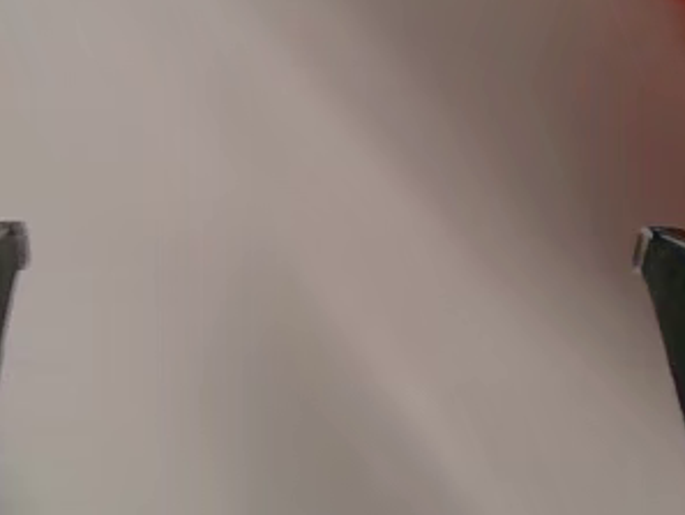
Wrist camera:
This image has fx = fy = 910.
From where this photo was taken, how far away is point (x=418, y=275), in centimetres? The camera sees point (x=418, y=275) at a depth of 17.8 centimetres.
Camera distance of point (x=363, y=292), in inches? From where the picture was taken, point (x=363, y=292) is about 6.9 inches away.
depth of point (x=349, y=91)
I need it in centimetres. Looking through the camera, point (x=349, y=91) is about 20.5 centimetres away.
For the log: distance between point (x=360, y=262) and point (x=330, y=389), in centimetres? A string stretched from point (x=360, y=262) to point (x=330, y=389) would measure 2.8 centimetres.
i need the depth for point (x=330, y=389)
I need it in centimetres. The depth of point (x=330, y=389) is 16.3 centimetres.
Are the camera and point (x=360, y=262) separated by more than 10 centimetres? Yep.
